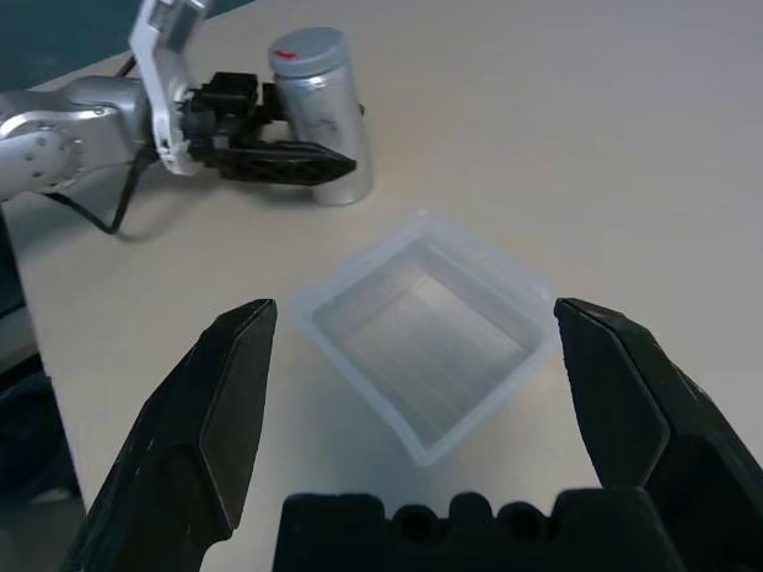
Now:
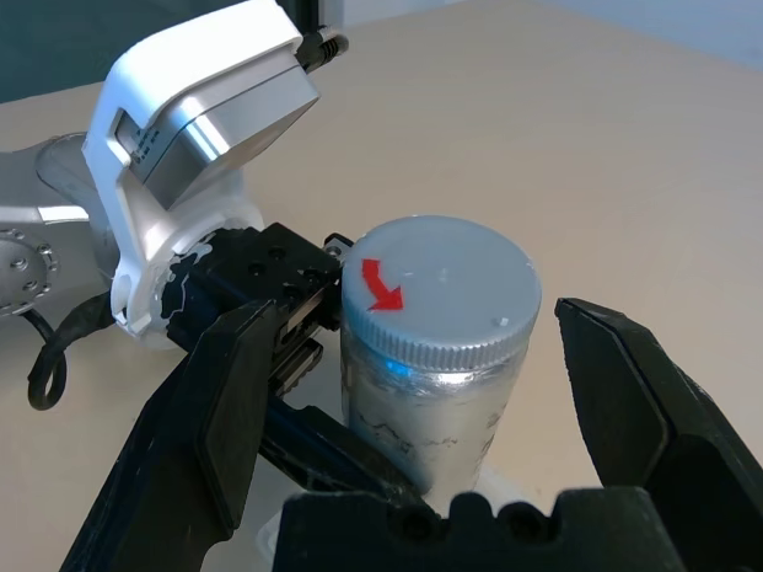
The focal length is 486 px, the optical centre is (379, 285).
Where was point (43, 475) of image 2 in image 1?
[145, 301]
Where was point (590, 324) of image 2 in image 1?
on the gripper
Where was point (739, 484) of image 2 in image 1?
on the gripper
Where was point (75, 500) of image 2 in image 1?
[165, 316]
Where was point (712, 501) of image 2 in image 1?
on the gripper
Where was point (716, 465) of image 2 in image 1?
on the gripper
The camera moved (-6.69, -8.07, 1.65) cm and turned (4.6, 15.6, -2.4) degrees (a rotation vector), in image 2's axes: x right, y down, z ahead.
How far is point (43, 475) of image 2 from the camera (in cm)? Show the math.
In image 1: (145, 301)
Lens distortion: small
Corrected for the turn = (145, 301) rotated by (-4.6, -15.6, 2.4) degrees = (-52, 333)
Parallax in y = 333 − 475 = -142 px
Pixels from centre = 333 − 285 = 48 px
Depth = (focal length × move down − pixels from centre × move ahead) ÷ parallax = (486 × (-8.07) − 48 × 1.65) ÷ (-142) = (-3922.02 − 79.2) ÷ (-142) = -4001.22 ÷ (-142) = 28.2 cm
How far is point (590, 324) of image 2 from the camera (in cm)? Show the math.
In image 1: it moves with the camera, so can't triangulate
Estimated depth ≈ 11.0 cm
